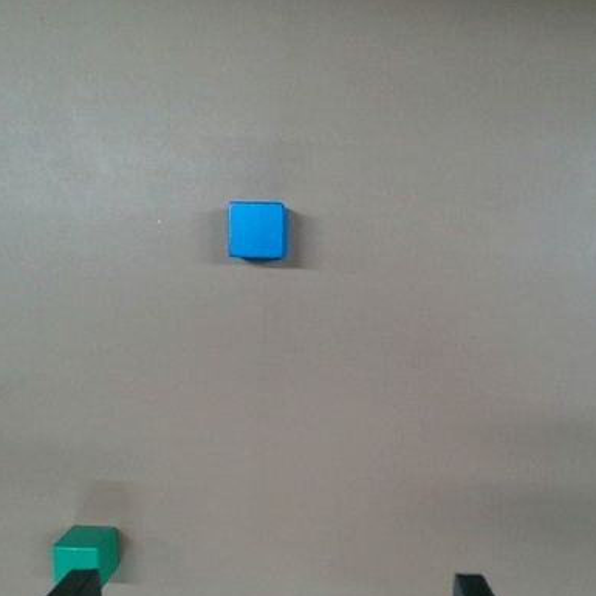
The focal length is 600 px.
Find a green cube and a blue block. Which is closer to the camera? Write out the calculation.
Green cube: pixel (90, 547), depth ≈ 61.0 cm
Blue block: pixel (259, 222), depth ≈ 53.3 cm
Comparison: 53.3 < 61.0
Closer to the camera: blue block
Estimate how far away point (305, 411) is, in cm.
61.9
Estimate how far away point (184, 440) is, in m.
0.63
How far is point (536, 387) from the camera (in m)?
0.60
